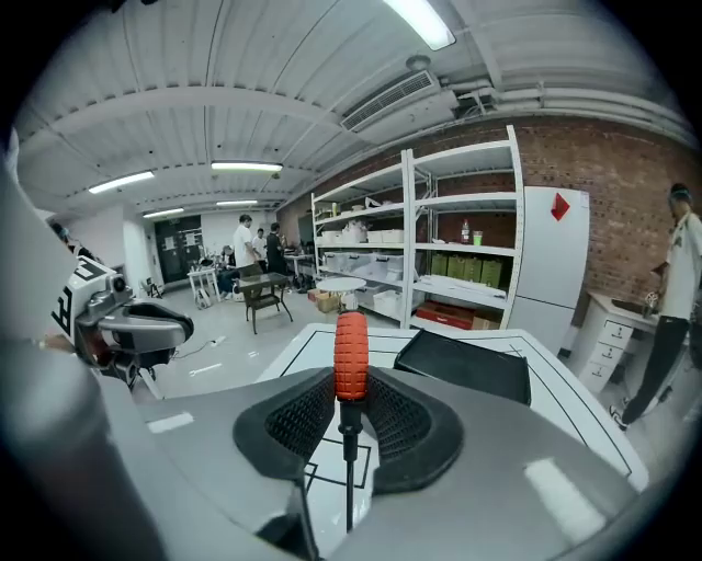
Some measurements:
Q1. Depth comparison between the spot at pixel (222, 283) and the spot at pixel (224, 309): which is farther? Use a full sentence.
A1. Between the spot at pixel (222, 283) and the spot at pixel (224, 309), the greater distance from the camera belongs to the spot at pixel (222, 283).

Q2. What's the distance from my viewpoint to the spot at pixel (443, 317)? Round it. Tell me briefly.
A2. The spot at pixel (443, 317) sits 169 centimetres from the camera.

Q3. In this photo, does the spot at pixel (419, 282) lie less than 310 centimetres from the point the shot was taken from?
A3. Yes.

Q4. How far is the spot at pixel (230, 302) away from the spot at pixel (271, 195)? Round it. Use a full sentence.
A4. A straight line from the spot at pixel (230, 302) to the spot at pixel (271, 195) would be 381 centimetres long.

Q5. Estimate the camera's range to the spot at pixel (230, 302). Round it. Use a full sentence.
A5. The spot at pixel (230, 302) is at a depth of 308 centimetres.

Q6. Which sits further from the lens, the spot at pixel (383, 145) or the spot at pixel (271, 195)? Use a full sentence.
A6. Of the spot at pixel (271, 195) and the spot at pixel (383, 145), the one with the larger depth is the spot at pixel (271, 195).

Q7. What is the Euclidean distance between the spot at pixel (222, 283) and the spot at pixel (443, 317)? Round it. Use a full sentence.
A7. The spot at pixel (222, 283) and the spot at pixel (443, 317) are 452 centimetres apart.

